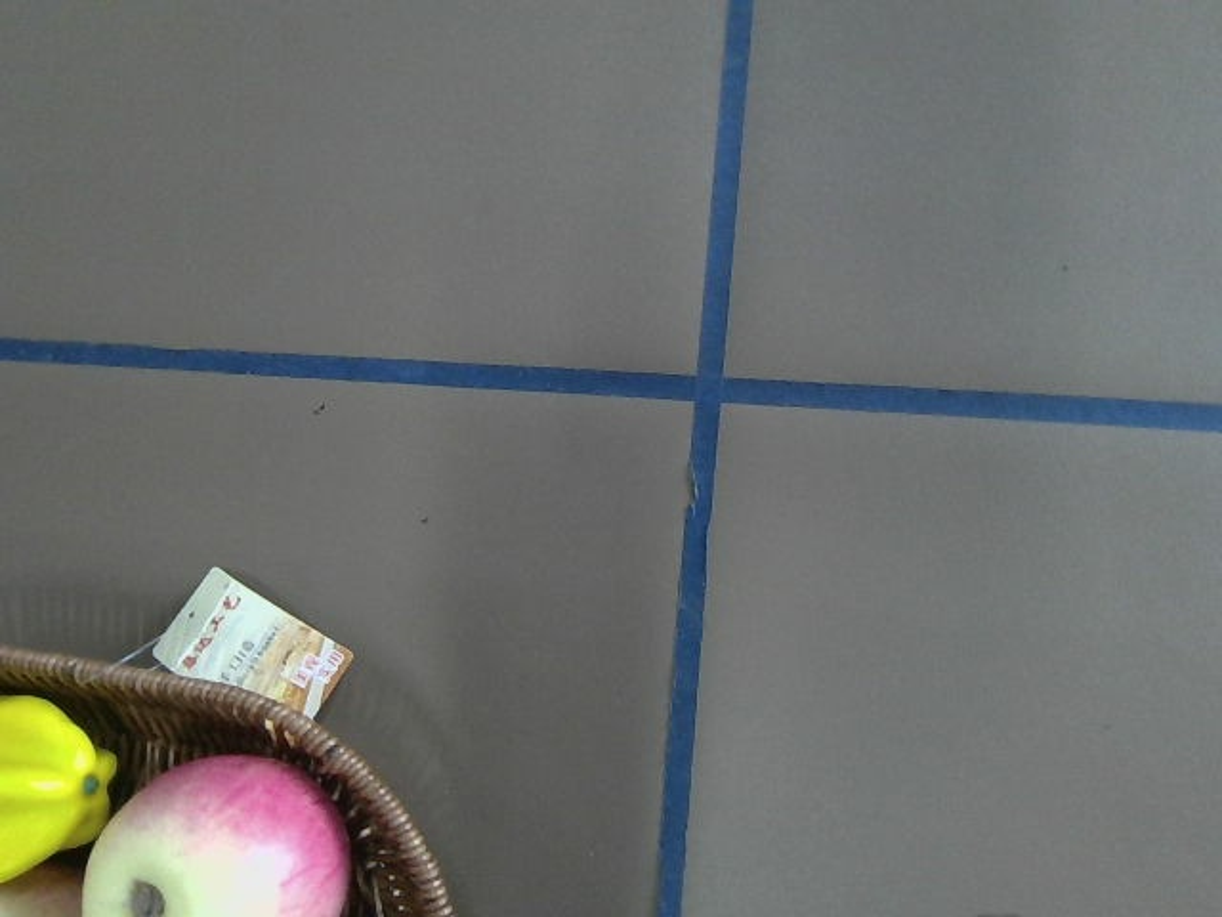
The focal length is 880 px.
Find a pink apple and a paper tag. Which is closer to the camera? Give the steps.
Pink apple: pixel (231, 835), depth ≈ 28.3 cm
Paper tag: pixel (231, 639), depth ≈ 35.3 cm
Compare the depths: 28.3 < 35.3
Answer: pink apple
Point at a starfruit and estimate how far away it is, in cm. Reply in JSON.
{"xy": [52, 772], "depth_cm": 31.6}
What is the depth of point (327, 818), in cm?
31.1
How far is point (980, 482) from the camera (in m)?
0.33
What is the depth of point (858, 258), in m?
0.34
